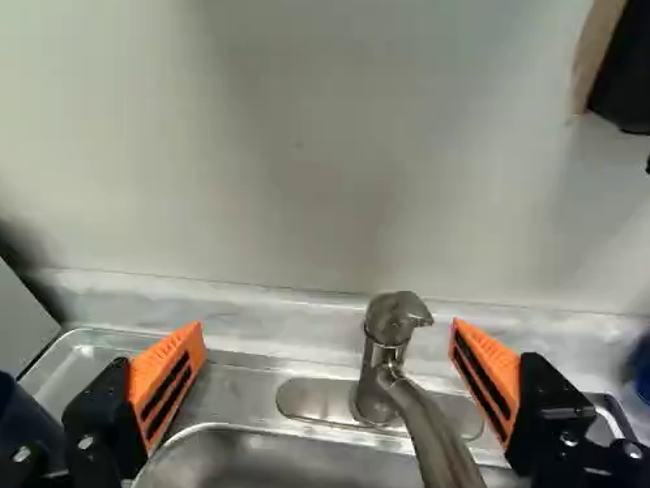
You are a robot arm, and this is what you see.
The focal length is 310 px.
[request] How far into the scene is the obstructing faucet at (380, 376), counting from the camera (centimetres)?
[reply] around 29.2 centimeters
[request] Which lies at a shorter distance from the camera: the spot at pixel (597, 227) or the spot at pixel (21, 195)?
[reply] the spot at pixel (597, 227)
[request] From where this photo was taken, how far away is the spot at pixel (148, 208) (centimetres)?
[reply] around 39.1 centimeters
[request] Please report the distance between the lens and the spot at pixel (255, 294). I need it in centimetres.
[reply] around 43.9 centimeters
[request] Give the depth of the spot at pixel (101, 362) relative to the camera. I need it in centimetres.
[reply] around 47.9 centimeters
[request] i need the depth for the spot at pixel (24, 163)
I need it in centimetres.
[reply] around 37.7 centimeters
